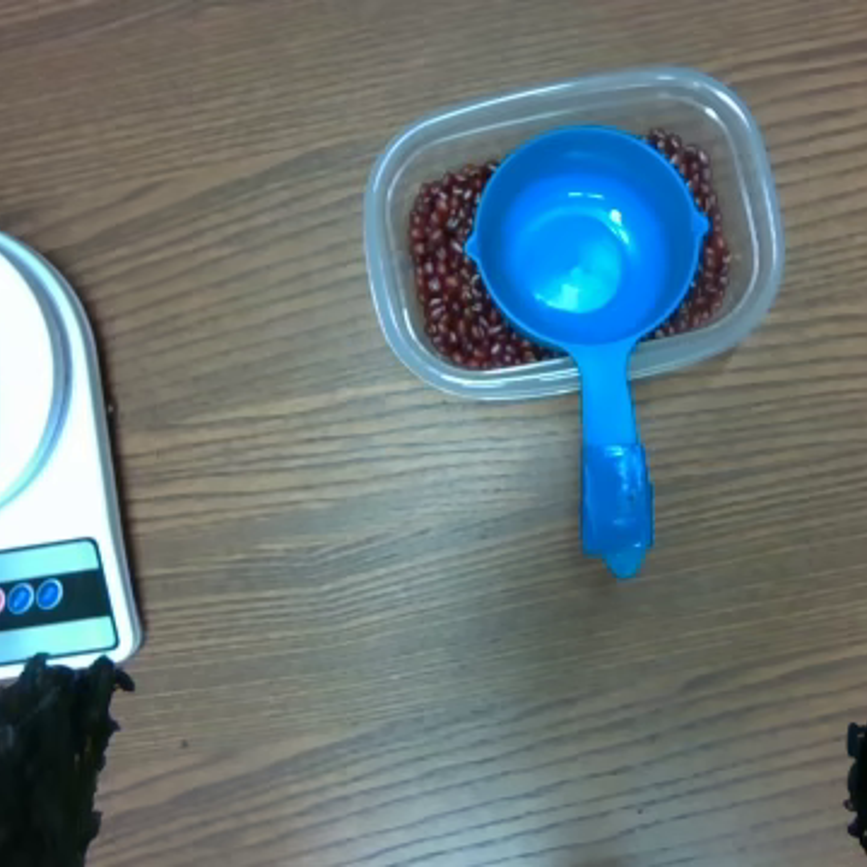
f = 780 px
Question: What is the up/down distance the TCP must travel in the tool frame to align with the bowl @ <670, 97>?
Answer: 6.3cm up

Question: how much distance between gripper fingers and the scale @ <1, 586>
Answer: 35.8cm

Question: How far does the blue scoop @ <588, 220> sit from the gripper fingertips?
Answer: 27.9cm

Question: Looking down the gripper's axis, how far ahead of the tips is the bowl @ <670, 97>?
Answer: 26.3cm

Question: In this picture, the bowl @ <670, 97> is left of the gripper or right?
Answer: Right

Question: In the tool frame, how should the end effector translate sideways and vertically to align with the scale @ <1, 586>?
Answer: 23.4cm left; 14.7cm down

